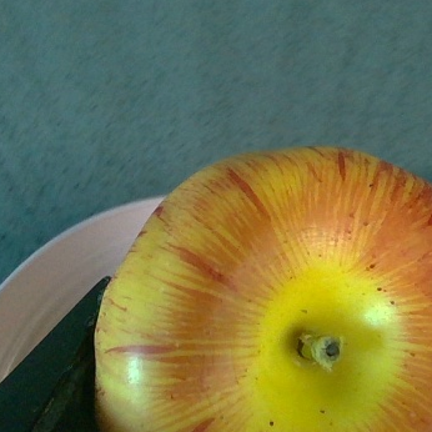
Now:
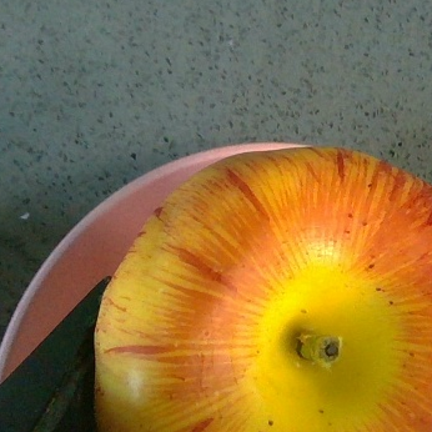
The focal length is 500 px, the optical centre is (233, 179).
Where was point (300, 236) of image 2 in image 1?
moved
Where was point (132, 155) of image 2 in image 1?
hidden
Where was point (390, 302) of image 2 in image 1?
moved
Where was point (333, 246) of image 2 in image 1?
moved
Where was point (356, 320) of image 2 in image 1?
moved
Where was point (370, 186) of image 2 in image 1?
moved
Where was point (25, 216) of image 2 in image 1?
hidden
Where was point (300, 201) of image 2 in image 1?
moved
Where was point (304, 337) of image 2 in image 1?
moved
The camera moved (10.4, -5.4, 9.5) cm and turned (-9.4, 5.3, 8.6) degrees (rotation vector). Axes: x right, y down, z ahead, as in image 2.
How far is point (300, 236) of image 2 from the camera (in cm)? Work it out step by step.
In image 1: it moved, so can't triangulate
Depth ≈ 6.9 cm
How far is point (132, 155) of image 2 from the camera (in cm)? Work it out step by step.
In image 1: hidden, so can't triangulate
Depth ≈ 19.7 cm
